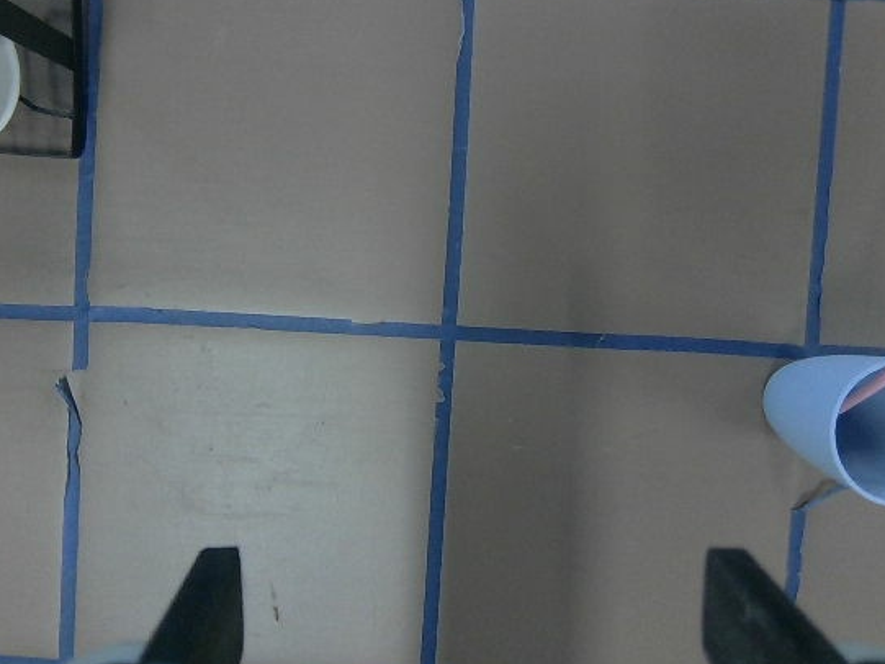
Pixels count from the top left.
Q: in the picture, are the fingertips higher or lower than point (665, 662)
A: Higher.
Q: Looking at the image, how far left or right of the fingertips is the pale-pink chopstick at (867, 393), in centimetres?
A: Right 24.1 cm.
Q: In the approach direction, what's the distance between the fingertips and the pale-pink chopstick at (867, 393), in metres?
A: 0.262 m.
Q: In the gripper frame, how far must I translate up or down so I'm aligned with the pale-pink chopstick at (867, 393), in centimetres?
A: Down 2.7 cm.
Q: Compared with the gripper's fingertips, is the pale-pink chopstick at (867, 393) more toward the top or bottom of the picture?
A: Top.
